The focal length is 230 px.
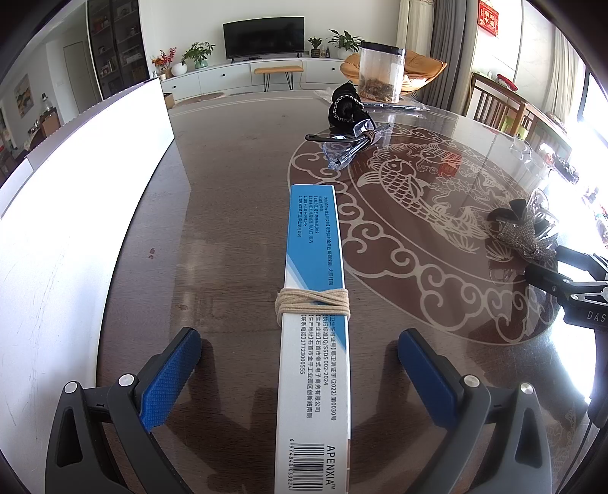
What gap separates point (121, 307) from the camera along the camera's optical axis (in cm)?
12.3

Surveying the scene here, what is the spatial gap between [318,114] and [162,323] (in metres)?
0.33

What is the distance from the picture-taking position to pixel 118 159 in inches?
5.52

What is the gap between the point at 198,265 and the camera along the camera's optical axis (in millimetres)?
143

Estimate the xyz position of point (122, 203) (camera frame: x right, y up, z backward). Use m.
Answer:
(-0.149, 0.051, -0.153)

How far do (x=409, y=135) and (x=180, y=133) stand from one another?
0.34 m

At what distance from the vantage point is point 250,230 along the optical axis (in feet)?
0.52

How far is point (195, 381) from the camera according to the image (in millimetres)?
102

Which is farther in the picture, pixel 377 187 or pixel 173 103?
pixel 173 103

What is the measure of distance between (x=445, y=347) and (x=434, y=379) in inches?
2.14

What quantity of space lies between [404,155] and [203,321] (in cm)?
26.0

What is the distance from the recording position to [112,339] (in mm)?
110

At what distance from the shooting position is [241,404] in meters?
0.10

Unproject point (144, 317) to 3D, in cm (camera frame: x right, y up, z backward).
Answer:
(-9.6, -3.3, -12.0)

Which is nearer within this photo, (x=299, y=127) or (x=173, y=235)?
(x=173, y=235)

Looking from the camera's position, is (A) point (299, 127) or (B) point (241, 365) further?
(A) point (299, 127)

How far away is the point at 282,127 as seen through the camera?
10.47 inches

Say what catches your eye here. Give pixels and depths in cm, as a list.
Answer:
- glossy worktop [236,190]: 18.6 cm
- long blue-and-white cardboard box [314,323]: 7.7 cm
